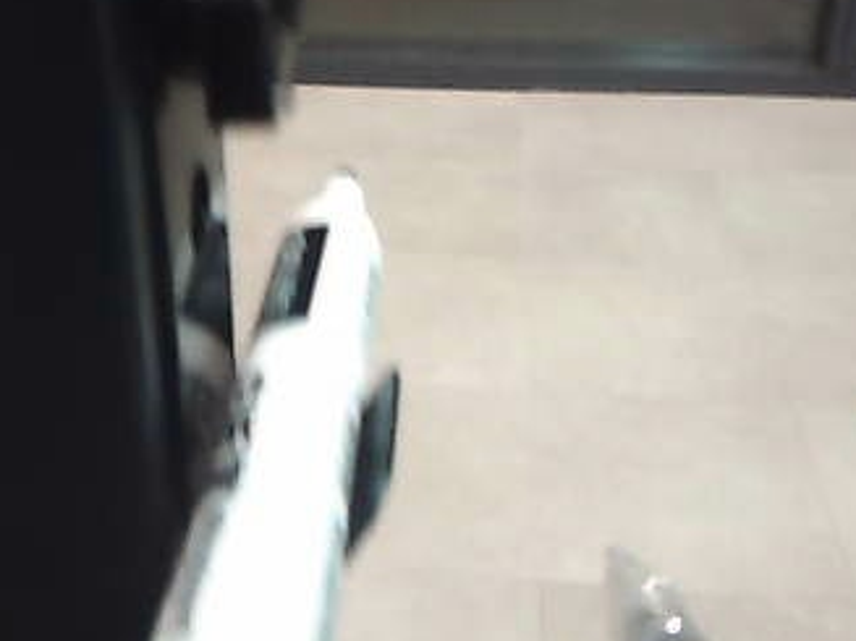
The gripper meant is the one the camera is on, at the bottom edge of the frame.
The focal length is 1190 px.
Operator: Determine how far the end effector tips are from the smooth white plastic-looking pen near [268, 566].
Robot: Around 1.1 centimeters
